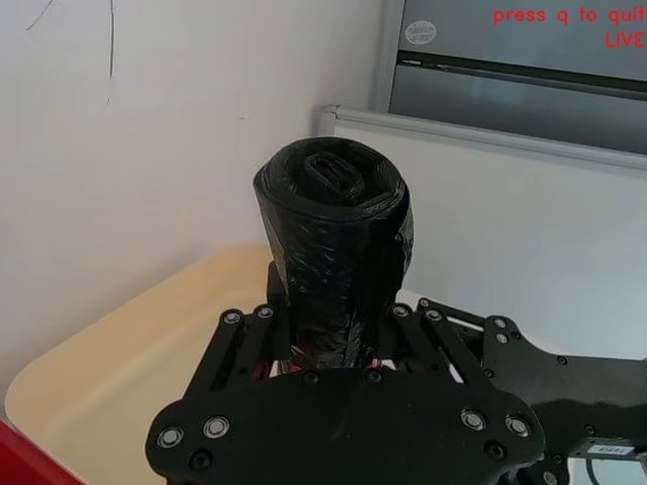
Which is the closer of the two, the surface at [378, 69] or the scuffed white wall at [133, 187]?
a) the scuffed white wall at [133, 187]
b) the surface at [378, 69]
a
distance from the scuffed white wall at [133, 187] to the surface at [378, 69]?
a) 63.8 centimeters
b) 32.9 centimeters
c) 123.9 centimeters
a
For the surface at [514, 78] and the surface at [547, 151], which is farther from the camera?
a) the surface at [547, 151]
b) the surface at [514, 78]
b
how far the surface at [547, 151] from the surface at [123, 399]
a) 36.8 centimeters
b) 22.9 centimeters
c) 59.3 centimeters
c
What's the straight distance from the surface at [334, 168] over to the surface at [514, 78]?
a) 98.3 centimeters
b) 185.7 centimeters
a
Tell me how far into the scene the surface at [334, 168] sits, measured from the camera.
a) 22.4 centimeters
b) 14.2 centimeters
b
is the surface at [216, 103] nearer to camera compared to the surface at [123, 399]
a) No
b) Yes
a
